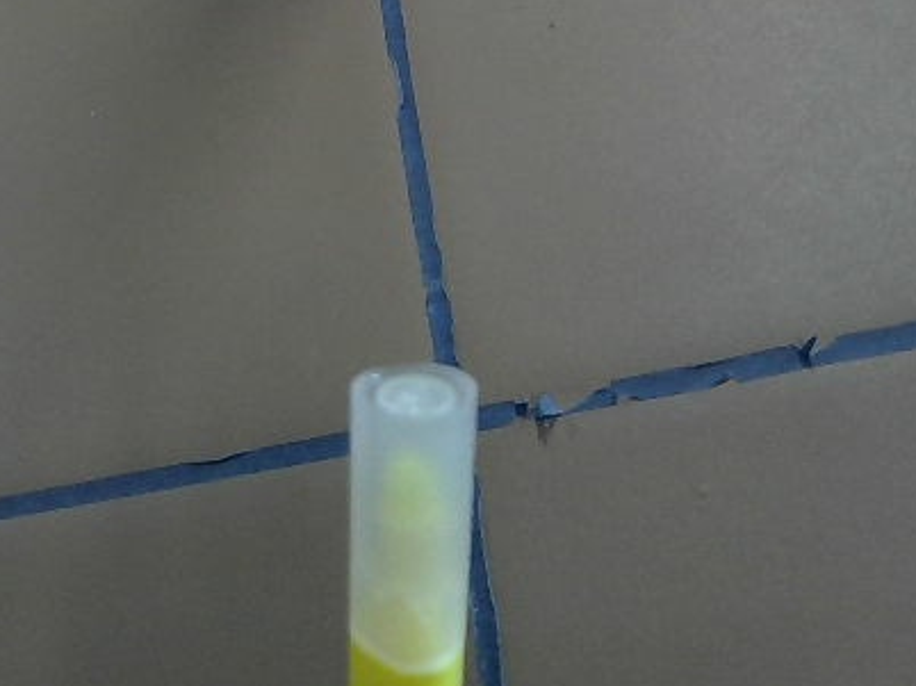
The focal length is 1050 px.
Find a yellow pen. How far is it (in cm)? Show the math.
Position in the image: (413, 413)
Edge pixels: (352, 560), (468, 561)
Apparent span = √((468 − 352)² + (561 − 560)²) = 116 px
Physical span ≈ 1.5 cm
Depth = focal length × physical span ÷ apparent span = 1050 × 1.5 ÷ 116 = 13.6 cm
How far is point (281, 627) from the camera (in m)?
0.38
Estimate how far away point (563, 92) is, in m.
0.47
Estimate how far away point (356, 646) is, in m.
0.13
